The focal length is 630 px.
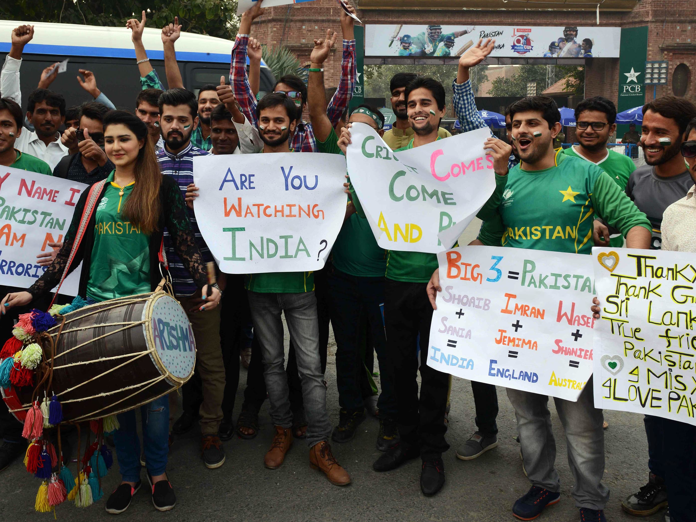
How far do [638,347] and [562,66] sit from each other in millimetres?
44583

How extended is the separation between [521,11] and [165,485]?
1138 inches

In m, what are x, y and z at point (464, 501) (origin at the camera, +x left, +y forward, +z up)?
(-0.65, 3.49, -1.33)

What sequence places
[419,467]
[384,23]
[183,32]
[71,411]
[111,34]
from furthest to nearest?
[384,23] > [183,32] > [111,34] > [419,467] > [71,411]

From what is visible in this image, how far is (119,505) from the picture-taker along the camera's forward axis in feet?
11.3

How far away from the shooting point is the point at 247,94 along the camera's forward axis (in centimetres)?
433

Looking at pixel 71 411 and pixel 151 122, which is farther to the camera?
pixel 151 122

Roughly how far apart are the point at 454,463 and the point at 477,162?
187 centimetres

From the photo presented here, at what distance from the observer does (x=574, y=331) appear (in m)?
3.17

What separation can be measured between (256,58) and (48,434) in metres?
3.01

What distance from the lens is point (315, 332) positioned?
3.93 metres

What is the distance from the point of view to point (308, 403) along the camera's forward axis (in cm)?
389

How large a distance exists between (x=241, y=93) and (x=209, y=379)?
1905mm

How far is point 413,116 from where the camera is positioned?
11.8 feet

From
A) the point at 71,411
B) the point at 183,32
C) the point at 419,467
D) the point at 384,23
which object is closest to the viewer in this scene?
the point at 71,411

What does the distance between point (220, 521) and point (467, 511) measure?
1.31 meters

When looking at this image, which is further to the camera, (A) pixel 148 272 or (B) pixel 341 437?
(B) pixel 341 437

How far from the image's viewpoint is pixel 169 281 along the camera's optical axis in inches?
138

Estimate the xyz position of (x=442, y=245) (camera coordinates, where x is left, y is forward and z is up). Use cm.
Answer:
(-52, 349, 8)

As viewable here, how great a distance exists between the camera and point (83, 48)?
33.3 feet

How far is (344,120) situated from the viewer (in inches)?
190

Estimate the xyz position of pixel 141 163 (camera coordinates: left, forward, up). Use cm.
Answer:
(112, 350, 53)
